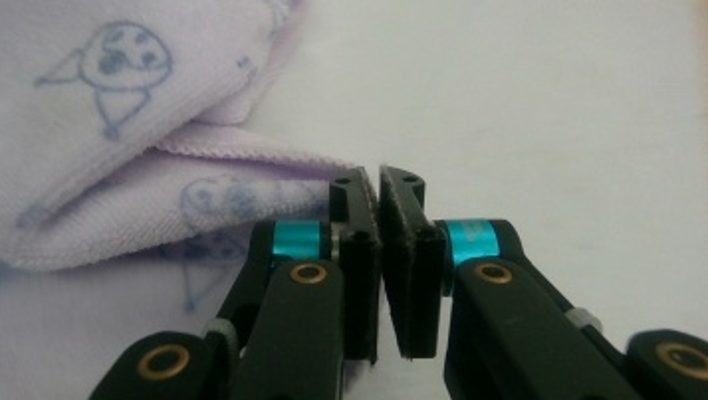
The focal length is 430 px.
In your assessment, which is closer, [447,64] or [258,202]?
[258,202]

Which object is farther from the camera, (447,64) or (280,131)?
(447,64)

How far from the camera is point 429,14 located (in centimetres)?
19.7

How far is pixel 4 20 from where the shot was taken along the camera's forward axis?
0.356ft

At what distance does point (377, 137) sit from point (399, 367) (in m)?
0.08

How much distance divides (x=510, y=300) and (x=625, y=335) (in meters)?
0.09

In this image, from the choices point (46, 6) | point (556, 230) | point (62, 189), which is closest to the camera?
point (62, 189)

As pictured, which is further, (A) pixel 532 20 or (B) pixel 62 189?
(A) pixel 532 20

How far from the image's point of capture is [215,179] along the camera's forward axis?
0.11 metres

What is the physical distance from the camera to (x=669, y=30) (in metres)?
0.24

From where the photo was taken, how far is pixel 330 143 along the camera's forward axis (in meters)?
0.14

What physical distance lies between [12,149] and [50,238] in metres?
0.02

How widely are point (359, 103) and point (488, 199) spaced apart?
56 mm

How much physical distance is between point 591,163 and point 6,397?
19.4 cm

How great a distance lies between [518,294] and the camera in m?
0.07

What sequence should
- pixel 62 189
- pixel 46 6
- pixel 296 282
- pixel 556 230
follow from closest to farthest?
pixel 296 282
pixel 62 189
pixel 46 6
pixel 556 230

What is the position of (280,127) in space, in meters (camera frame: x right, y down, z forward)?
(-0.024, -0.024, 0.140)

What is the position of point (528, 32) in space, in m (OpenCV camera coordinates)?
(0.083, -0.080, 0.208)

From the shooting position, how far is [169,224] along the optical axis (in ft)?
0.32

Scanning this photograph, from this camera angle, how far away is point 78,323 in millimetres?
85

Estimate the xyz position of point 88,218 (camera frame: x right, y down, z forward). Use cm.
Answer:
(-5.8, 0.4, 9.1)

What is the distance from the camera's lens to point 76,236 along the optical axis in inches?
3.51
